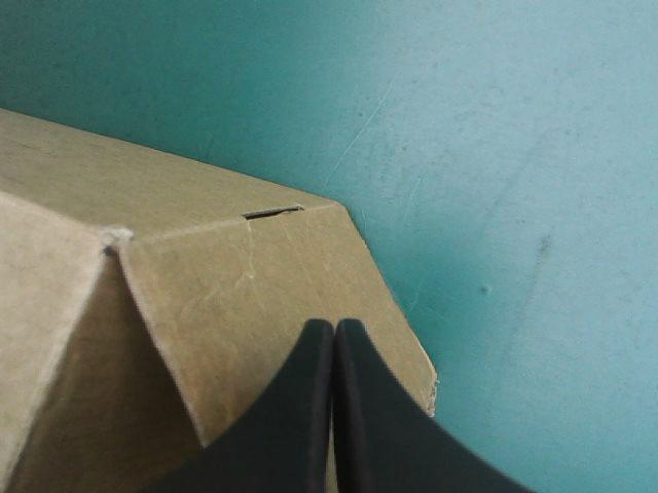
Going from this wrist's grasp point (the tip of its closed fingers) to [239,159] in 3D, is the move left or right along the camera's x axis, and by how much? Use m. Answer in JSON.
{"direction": "left", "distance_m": 0.053}

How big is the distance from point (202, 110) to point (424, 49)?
0.132 meters

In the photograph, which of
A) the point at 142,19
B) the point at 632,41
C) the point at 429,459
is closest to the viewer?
the point at 429,459

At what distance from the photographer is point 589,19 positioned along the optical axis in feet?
0.847

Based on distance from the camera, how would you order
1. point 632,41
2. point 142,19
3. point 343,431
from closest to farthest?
point 343,431, point 632,41, point 142,19

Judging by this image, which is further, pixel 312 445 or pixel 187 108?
pixel 187 108

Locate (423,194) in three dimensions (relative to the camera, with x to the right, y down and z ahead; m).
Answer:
(0.052, -0.015, 0.275)

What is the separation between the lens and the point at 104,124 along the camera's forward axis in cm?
31.4

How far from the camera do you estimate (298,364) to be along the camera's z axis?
0.313 ft

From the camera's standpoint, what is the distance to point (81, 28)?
317mm

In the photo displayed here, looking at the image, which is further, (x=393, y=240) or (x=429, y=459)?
(x=393, y=240)

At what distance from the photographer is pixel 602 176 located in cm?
25.7

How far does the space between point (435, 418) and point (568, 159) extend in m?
0.152

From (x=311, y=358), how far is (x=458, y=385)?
0.650 feet

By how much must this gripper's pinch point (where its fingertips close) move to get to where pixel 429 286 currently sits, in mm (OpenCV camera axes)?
(53, 2, 152)

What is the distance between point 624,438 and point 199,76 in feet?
0.981

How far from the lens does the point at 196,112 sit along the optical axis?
0.990ft

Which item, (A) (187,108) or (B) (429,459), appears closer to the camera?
(B) (429,459)

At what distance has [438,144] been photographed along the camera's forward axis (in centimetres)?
27.3

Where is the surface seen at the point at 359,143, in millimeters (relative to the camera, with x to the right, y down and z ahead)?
(18, -44, 282)

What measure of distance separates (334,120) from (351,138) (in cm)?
1.4

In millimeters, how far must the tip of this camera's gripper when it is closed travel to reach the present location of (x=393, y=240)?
161

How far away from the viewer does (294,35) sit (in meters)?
0.289

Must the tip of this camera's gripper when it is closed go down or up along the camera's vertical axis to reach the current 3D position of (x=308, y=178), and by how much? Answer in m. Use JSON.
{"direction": "up", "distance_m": 0.057}

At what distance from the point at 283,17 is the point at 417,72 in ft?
0.274

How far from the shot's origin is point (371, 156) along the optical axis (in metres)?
0.281

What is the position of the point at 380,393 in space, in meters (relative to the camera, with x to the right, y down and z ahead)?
(0.009, 0.029, 0.086)
